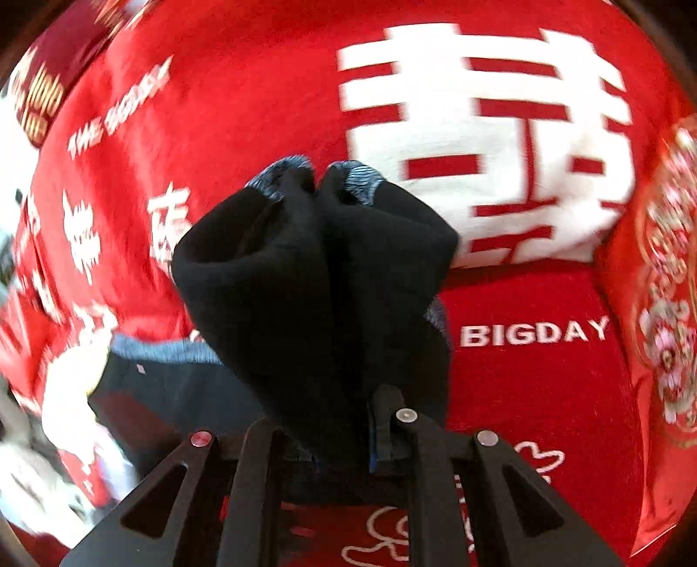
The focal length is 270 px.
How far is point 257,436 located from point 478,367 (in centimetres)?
23.8

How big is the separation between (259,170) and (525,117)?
279 millimetres

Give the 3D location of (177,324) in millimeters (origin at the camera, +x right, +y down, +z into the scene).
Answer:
(-332, 56, 461)

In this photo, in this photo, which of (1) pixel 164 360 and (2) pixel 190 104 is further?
(1) pixel 164 360

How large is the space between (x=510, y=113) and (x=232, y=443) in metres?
0.312

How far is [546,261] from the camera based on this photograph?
280 millimetres

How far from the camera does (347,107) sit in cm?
20.2

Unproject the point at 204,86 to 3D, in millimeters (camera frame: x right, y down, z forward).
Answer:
(-163, -249, 209)

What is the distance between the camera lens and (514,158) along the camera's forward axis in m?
0.192

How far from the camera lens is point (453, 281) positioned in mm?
314

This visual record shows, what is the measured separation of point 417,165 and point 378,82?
90mm

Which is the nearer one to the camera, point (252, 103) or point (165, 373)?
point (252, 103)

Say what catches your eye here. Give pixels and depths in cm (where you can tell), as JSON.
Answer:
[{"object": "pants", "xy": [314, 271]}, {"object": "waistband", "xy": [166, 351], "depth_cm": 36.6}, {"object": "red patterned pillow", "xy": [667, 284]}, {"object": "bedspread", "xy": [523, 384], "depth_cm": 21.0}]

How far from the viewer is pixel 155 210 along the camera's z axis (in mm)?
311

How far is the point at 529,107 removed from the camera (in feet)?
0.530

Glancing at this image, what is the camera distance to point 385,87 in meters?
0.185

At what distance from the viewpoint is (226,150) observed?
243 mm

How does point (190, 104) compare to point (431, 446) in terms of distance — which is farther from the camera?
point (190, 104)
